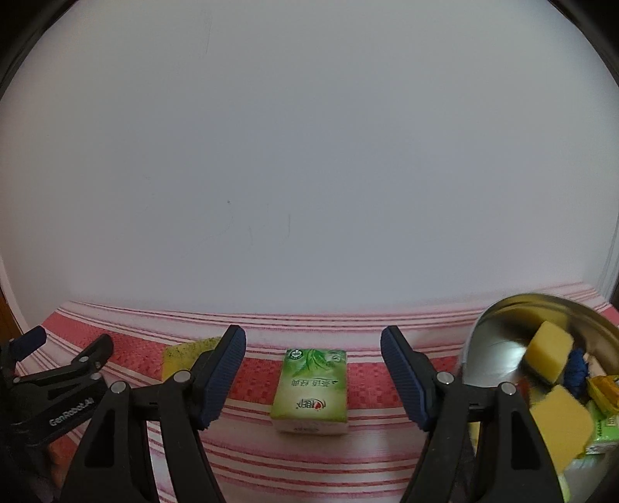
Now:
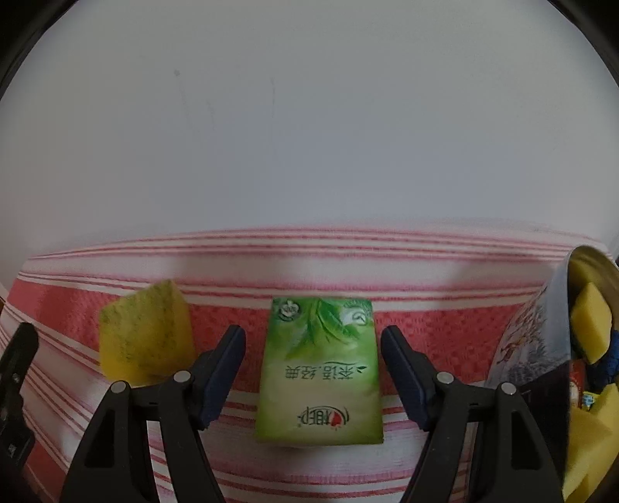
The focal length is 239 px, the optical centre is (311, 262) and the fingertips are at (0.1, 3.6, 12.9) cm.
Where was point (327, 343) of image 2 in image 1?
[316, 369]
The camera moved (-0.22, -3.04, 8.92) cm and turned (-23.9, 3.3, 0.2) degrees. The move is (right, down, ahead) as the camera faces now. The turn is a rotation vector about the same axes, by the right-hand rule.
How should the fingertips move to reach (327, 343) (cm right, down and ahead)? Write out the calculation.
In image 1: (316, 369)
Lens distortion: too large to triangulate
Depth by eye ~ 11.0 cm
Right of the camera ~ 0.8 cm
Down from the camera ~ 3.9 cm
From the fingertips = (right, down, depth) - fingertips = (0.8, 3.9, 11.0) - (0.1, 3.6, 12.9) = (0.7, 0.3, -1.9) cm
Is that point where the fingertips would close? yes
